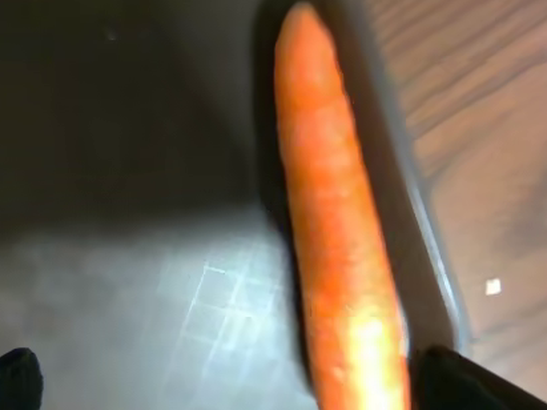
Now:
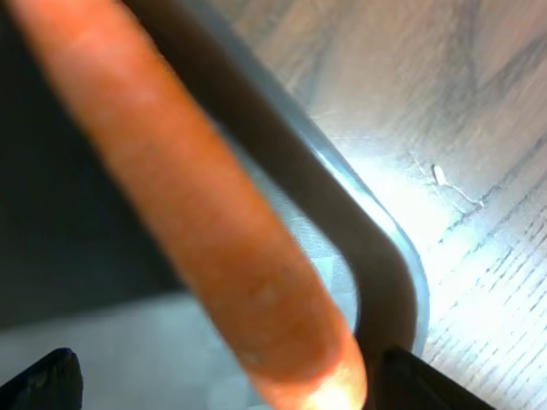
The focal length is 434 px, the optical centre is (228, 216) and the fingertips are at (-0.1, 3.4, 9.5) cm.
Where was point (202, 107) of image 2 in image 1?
[369, 180]
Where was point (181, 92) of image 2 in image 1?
[361, 166]
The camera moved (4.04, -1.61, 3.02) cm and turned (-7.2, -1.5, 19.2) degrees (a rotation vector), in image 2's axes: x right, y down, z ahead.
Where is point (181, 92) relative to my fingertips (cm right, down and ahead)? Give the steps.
Match in image 1: (361, 166)
Lens distortion: small
Corrected for the turn = (361, 166) rotated by (7.2, 1.5, -19.2) degrees = (343, 65)
Shift in x = 343 - 181 = 162 px
Pixels from centre = 343 - 228 = 115 px
Depth = (focal length * move right - pixels from centre * move ahead) / shift = (434 * 4.04 - 115 * 3.02) / 162 = (1753.36 - 347.3) / 162 = 1406.06 / 162 = 8.7 cm
Right of the camera = (x - centre x) * depth / focal length = (181 - 228) * 8.7 / 434 = -0.9 cm
Down from the camera = (y - centre y) * depth / focal length = (92 - 216) * 8.7 / 434 = -2.5 cm
From the fingertips = (right, down, depth) - fingertips = (-0.9, -2.5, 8.7) - (-0.1, 3.4, 9.5) = (-0.8, -5.9, -0.8) cm
Would the fingertips close on that exact spot? no
